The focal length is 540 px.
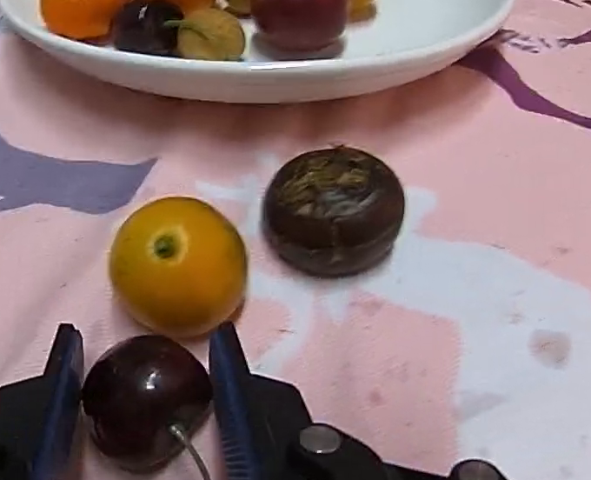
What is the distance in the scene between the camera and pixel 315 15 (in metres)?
0.189

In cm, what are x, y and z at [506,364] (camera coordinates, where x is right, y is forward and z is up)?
(6.1, 13.9, -3.4)

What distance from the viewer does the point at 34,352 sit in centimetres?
13.2

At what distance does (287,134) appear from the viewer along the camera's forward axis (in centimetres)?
19.0

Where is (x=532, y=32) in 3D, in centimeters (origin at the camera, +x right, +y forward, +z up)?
(12.8, 24.2, 10.0)

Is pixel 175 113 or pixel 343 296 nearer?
pixel 343 296

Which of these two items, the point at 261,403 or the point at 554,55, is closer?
the point at 261,403

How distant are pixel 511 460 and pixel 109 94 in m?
0.194

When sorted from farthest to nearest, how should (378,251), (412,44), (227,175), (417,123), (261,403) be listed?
1. (412,44)
2. (417,123)
3. (227,175)
4. (378,251)
5. (261,403)

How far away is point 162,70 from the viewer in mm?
156

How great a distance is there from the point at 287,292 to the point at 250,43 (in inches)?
4.56

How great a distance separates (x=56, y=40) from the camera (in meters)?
0.164

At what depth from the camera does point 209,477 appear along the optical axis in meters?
0.117

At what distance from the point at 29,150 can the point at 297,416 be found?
0.497 ft

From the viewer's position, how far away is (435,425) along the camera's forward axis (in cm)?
12.9

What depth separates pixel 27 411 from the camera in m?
0.081

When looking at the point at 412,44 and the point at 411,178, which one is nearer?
the point at 411,178

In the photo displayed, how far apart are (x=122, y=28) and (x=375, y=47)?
105 mm

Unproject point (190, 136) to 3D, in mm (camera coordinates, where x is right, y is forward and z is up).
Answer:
(-37, 187, 37)

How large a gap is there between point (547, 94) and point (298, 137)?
4.67 inches

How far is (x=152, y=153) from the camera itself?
18.3cm

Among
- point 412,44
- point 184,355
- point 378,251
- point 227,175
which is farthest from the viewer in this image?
point 412,44

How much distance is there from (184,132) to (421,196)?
0.287 feet
